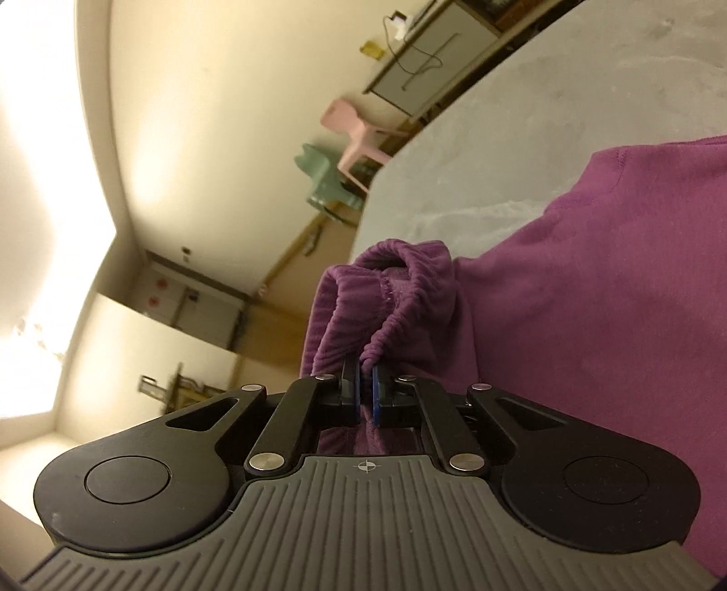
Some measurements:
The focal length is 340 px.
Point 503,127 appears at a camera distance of 1.1 ft.
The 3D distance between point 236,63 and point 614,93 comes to 7.4 ft.
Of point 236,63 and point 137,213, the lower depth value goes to point 236,63.
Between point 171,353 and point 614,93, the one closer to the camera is point 614,93.
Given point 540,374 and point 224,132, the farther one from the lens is point 224,132.
